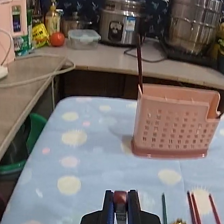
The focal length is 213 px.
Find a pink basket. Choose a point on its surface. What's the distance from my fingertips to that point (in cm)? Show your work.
Where the fingertips would meet: pixel (119, 196), depth: about 13.1 cm
Pink basket: pixel (173, 133), depth: about 43.5 cm
Forward = object depth - fingertip depth = 43.5 - 13.1 = 30.4 cm
Right of the fingertips: about 11.2 cm
Down from the fingertips: about -5.1 cm
Total distance = sqrt(forward^2 + right^2 + down^2) = sqrt(30.4^2 + 11.2^2 + (-5.1)^2) = 32.8 cm
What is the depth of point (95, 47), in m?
0.957
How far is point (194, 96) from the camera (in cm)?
44.6
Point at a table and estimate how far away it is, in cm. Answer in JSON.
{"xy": [85, 159], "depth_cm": 45.0}
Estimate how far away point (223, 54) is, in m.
0.886
